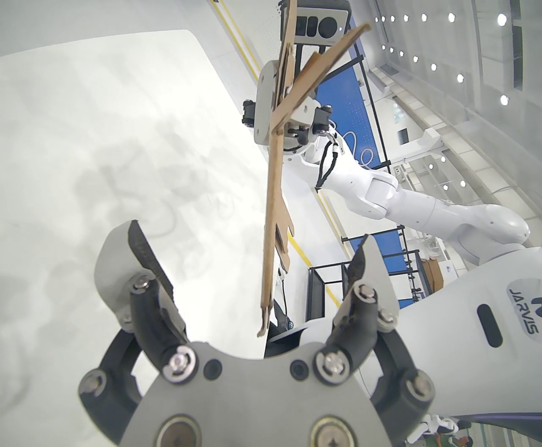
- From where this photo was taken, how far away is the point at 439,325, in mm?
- The depth is 363 mm.
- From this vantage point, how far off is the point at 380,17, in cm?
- 464.2 cm, roughly.
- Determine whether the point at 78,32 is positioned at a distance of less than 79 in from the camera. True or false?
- True.
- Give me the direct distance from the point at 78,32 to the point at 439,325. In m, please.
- My estimate is 1.664 m.
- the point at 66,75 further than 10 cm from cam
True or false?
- True.
